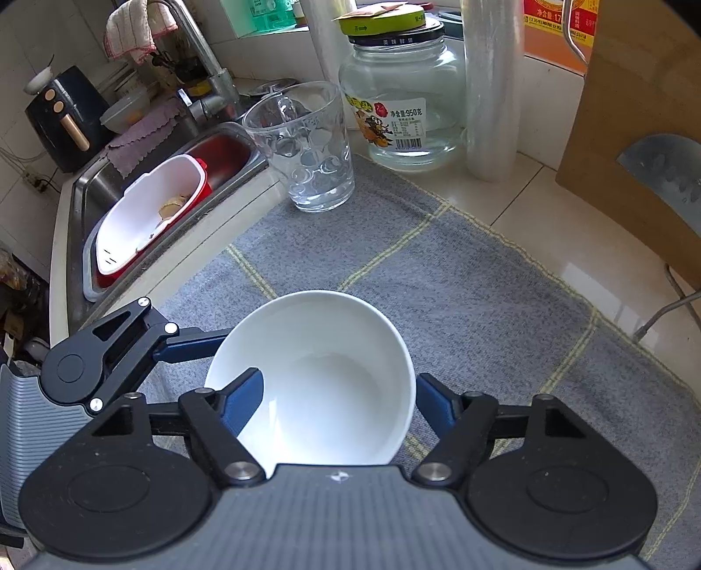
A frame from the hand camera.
Of the two, the white bowl seen at (333, 342) and the sink seen at (88, 189), the farther is the sink.
Pixel (332, 138) has a depth from the camera of 9.3 inches.
The z-distance from the camera to pixel (290, 212) is 11.5 inches.
As the crow flies, the white bowl seen at (333, 342) to the sink seen at (88, 189) is 32.2 inches.
The camera depth at pixel (185, 356) is 6.8 inches.
In this photo, of pixel (553, 78) and pixel (62, 208), the one closer to the camera is pixel (553, 78).
Pixel (358, 173) sits 11.5 inches from the camera.
The estimated depth of pixel (533, 304) from the camera is 7.5 inches.
